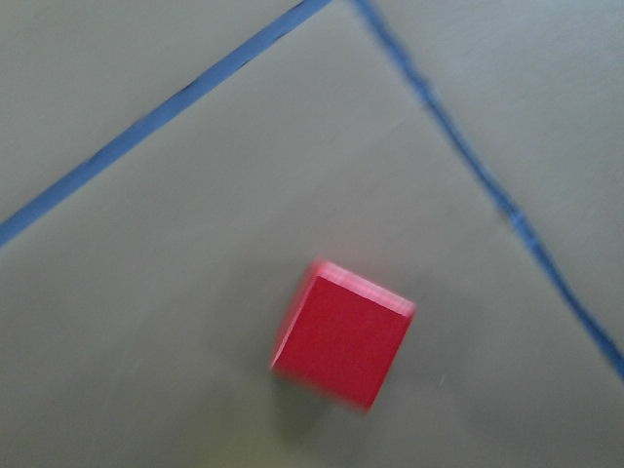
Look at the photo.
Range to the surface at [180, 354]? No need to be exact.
25 cm
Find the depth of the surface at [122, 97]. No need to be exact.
25 cm
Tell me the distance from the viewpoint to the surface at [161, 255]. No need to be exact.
25 cm
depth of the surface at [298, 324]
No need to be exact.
20 cm
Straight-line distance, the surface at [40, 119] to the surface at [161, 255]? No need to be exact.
10 cm
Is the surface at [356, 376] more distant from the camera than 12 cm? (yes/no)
yes
